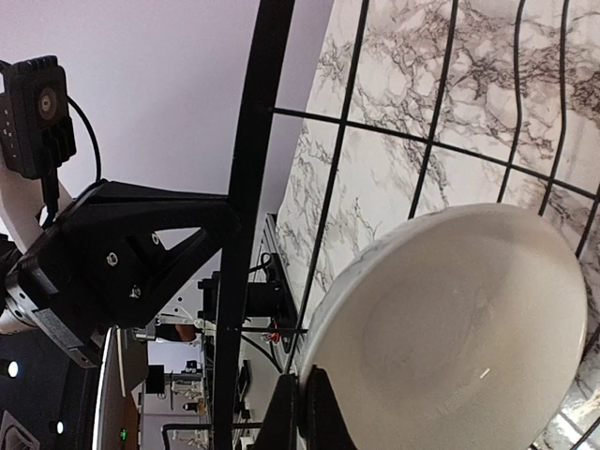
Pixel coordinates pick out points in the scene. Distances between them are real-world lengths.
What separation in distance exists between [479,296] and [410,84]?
0.702ft

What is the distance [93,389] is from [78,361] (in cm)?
508.3

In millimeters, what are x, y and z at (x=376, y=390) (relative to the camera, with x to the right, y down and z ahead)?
(34, 67, 115)

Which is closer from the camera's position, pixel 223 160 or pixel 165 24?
pixel 165 24

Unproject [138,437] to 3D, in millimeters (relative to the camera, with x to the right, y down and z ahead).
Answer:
(-1667, 2319, 2683)

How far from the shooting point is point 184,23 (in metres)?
0.460

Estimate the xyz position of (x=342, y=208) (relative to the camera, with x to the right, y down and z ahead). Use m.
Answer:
(0.059, -0.016, 0.378)

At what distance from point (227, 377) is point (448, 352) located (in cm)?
12.5

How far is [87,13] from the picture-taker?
1.307 ft

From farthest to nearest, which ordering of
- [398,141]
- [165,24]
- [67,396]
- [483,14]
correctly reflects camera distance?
[67,396]
[165,24]
[398,141]
[483,14]

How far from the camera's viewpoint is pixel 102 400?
11.877 ft

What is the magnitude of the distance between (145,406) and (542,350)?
3.973m

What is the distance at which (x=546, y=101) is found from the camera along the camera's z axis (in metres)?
0.135

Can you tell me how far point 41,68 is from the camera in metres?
0.104

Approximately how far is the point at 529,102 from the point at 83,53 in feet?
2.060

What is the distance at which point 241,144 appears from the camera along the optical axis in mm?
136

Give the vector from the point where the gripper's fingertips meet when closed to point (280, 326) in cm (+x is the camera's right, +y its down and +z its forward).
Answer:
(-2.2, 12.5, 43.5)

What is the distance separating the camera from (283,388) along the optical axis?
0.264 feet

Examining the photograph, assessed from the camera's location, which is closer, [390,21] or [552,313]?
[552,313]

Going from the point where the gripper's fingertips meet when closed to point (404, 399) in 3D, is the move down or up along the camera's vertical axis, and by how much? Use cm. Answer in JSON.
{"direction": "down", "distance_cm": 2.4}

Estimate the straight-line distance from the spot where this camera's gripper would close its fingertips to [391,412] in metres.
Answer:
0.053

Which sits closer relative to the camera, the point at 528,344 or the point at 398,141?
the point at 528,344

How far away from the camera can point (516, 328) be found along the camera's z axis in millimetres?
110

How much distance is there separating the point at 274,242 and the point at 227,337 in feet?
1.614

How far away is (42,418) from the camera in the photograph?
2.557 m

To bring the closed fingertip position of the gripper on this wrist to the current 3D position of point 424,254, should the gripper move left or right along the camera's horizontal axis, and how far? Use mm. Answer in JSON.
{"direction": "right", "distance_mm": 43}

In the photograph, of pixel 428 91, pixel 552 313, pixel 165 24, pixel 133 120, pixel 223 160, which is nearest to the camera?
pixel 552 313
